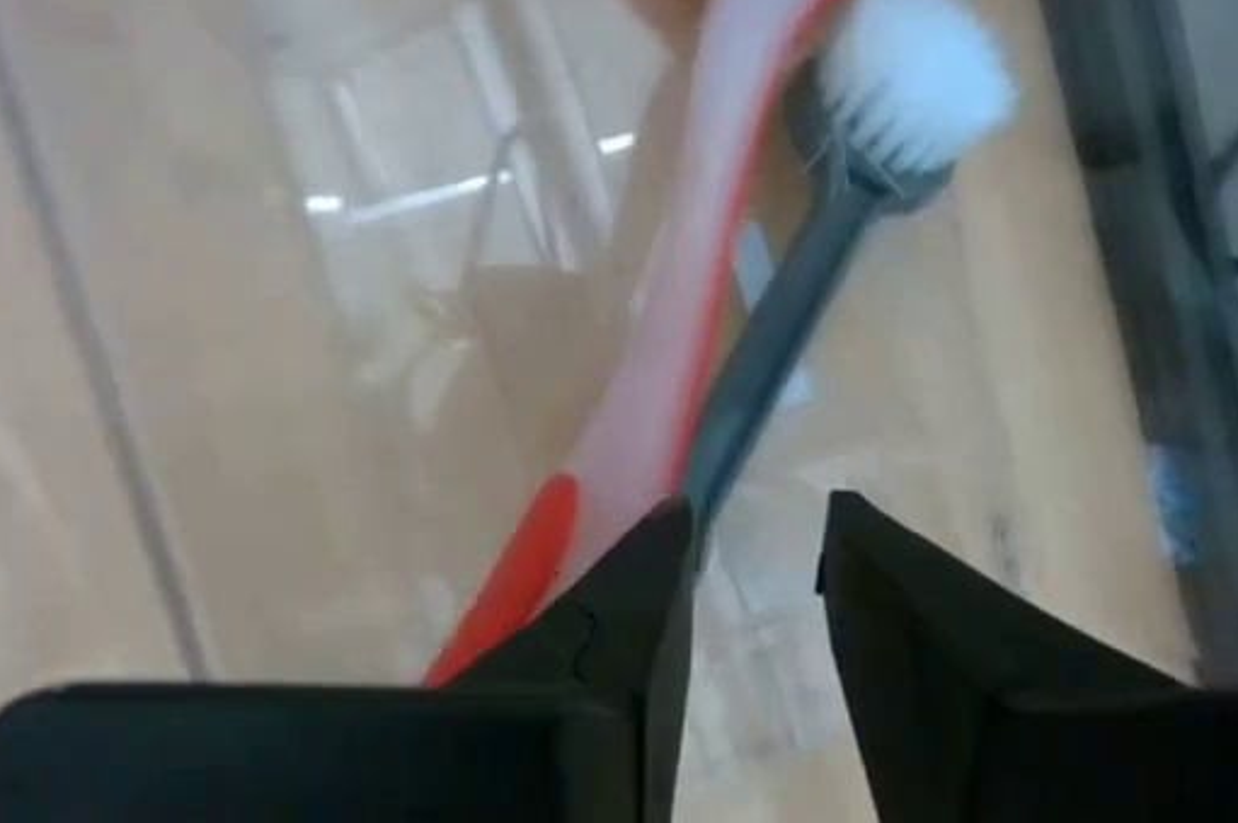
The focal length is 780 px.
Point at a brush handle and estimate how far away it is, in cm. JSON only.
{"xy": [764, 354], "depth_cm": 16.4}
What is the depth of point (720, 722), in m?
0.196
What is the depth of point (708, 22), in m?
0.152
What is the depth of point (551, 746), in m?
0.035
